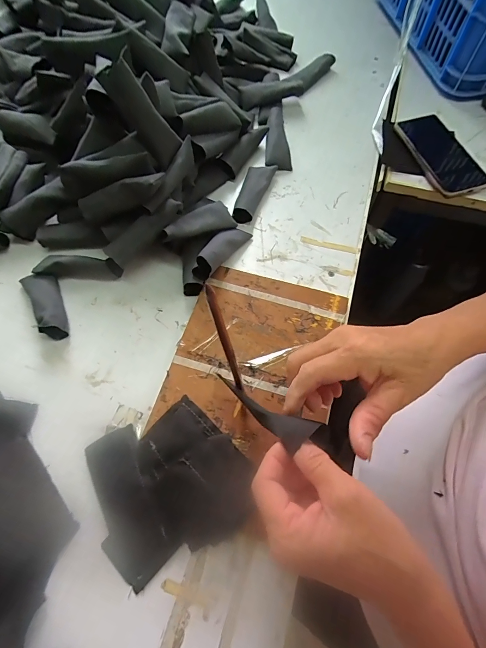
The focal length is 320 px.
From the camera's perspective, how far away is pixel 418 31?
22.24 inches

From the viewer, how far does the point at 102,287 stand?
422 millimetres

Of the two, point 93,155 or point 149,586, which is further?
point 93,155

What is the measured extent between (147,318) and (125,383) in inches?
3.31

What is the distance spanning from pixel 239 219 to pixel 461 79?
0.435 meters

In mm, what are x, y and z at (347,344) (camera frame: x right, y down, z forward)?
(71, 14, 219)

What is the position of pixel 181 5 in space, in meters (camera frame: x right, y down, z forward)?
(-0.091, -0.466, 0.474)

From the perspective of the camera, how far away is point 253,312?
39.1 cm

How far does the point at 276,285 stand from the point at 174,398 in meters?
0.182

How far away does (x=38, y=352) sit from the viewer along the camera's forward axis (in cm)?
38.9

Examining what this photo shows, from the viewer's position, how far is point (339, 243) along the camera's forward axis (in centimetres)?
44.4

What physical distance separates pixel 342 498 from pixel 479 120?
0.644 metres

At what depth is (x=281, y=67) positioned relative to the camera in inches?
23.40

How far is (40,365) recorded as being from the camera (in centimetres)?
38.1

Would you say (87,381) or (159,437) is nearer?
(159,437)

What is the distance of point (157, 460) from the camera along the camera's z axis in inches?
12.41

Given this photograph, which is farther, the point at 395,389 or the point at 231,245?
the point at 231,245

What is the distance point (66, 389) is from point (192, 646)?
271mm

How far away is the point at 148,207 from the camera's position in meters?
0.378

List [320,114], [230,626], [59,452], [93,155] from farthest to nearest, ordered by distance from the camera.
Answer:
[320,114]
[93,155]
[59,452]
[230,626]

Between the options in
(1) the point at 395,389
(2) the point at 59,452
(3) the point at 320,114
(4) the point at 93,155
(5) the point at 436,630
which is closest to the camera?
(5) the point at 436,630

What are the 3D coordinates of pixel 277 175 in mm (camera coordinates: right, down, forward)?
(52, -227, 496)

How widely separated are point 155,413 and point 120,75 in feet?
1.145
